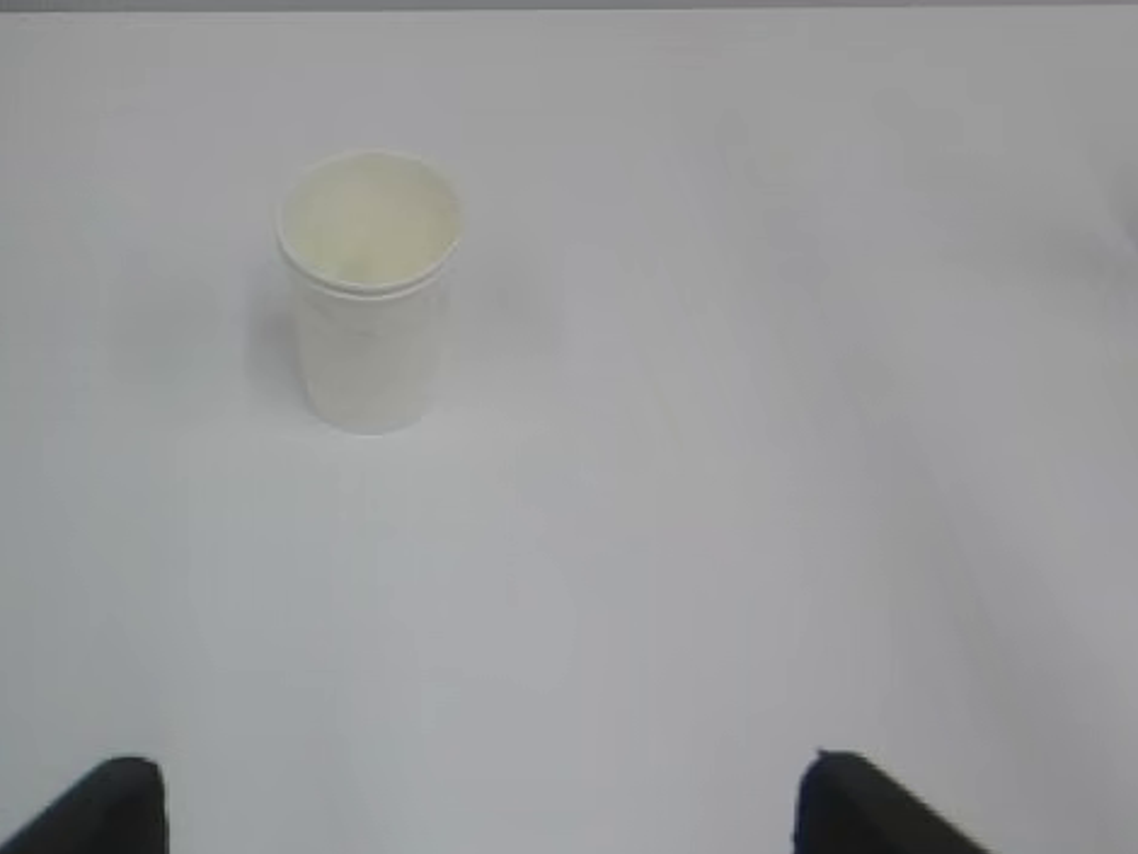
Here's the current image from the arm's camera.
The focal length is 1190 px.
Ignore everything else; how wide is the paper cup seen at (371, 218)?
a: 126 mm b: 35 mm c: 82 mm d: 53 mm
d
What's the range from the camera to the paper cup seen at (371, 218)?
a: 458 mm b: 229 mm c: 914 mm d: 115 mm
a
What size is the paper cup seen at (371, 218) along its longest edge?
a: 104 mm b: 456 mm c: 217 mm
a
